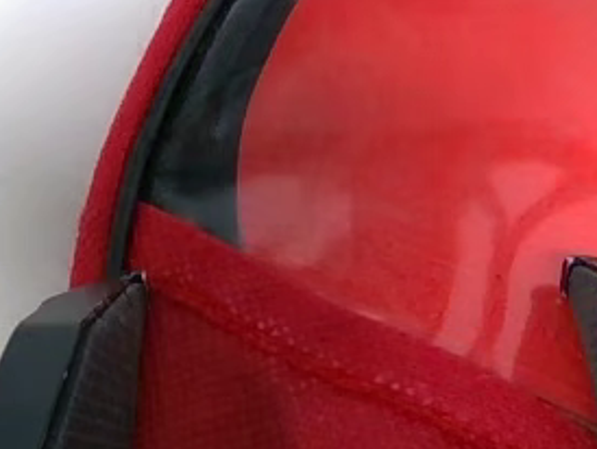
How far is the spot at (279, 11) located from the spot at (369, 234), in centimeters?
3.4

What distance is the spot at (552, 171) from the camera at, in centimeters?
11.6

farther from camera: the spot at (295, 423) or the spot at (502, 112)?
spot at (502, 112)

Report the depth value at the spot at (595, 42). (Unit: centimeters)
12.6

In three-dimensional space, how far apart are the spot at (295, 423) and the spot at (192, 319), in centimeters?
1.7

Say how far the spot at (552, 171) is from the spot at (502, 112). (Unit: centimeters)
1.1

How far back from the lens is the spot at (279, 11), in centimeters?
12.0

is the camera less than 20 cm away from the spot at (369, 234)
(Y/N)
Y.

